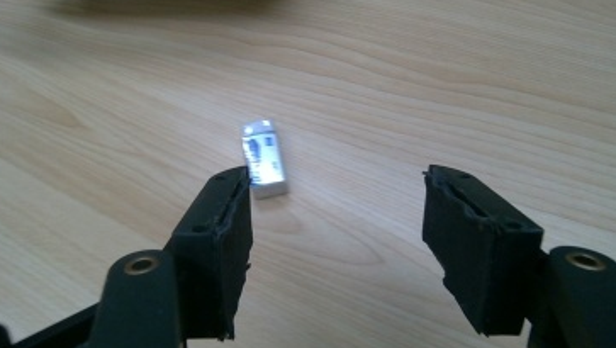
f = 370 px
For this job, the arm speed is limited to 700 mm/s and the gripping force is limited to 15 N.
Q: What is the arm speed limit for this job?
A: 700 mm/s
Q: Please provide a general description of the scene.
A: A small, pale, block-shaped object with dark printed markings lies on a light surface with a wood-grain pattern. Two black gripper fingers extend into view from the lower left and lower right, and a blurred dark area appears at the top left.
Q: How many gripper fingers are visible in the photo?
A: Two gripper fingers
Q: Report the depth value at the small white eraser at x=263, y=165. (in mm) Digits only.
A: 182
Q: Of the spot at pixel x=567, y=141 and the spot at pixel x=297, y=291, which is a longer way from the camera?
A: spot at pixel x=567, y=141
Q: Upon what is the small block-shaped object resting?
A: The small block-shaped object is resting on a light surface with a wood-grain pattern.
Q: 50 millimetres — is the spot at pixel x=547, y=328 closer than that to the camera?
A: nope
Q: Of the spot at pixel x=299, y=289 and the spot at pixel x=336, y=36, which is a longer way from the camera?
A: spot at pixel x=336, y=36
